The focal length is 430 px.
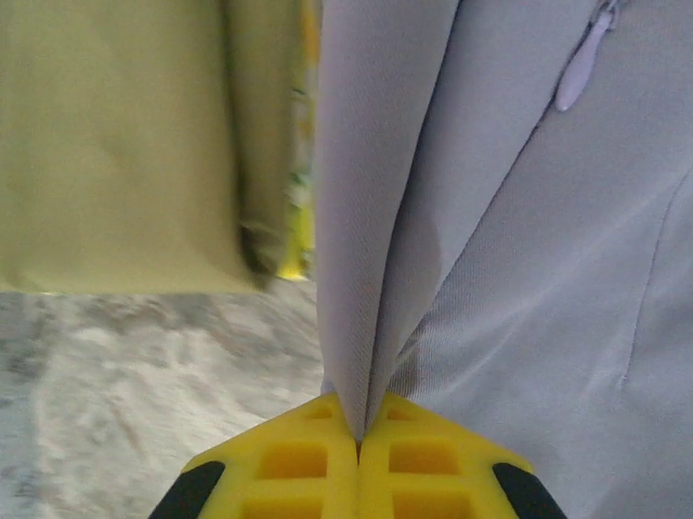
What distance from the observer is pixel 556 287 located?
15.8 centimetres

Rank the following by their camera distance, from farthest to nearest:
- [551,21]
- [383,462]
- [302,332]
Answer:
[302,332]
[551,21]
[383,462]

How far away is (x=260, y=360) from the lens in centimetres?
23.7

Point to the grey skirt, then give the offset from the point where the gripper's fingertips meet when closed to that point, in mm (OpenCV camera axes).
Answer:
(520, 280), offset (59, -28, 59)

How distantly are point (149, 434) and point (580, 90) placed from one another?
307 mm

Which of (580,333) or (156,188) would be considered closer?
(580,333)

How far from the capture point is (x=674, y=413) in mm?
155

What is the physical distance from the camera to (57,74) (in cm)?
22.2

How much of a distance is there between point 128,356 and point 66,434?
0.334 feet

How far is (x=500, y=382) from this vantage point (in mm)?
166

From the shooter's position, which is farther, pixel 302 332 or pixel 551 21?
pixel 302 332

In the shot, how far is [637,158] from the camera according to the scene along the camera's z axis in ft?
0.48

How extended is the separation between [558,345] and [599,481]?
58mm

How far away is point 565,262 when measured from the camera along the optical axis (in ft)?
0.51

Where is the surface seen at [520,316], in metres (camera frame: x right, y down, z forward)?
(0.063, 0.021, 0.159)

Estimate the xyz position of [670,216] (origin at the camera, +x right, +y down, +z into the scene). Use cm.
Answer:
(11.4, -1.6, 15.1)

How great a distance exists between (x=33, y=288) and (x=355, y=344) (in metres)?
0.24

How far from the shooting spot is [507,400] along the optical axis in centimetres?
16.8
